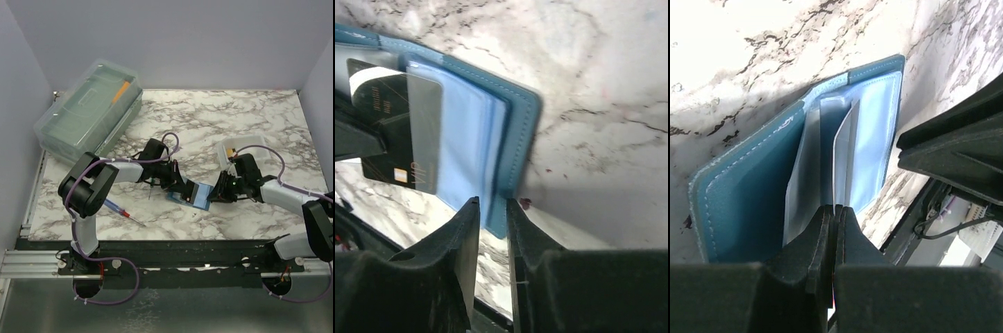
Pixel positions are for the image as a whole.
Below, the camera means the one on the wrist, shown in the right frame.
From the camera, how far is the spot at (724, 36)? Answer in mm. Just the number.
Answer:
94
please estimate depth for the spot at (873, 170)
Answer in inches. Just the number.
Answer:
8
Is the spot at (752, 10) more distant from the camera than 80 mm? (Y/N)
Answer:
Y
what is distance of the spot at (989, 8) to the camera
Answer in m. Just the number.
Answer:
0.31
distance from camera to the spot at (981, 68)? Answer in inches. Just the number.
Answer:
15
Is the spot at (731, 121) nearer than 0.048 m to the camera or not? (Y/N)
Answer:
N
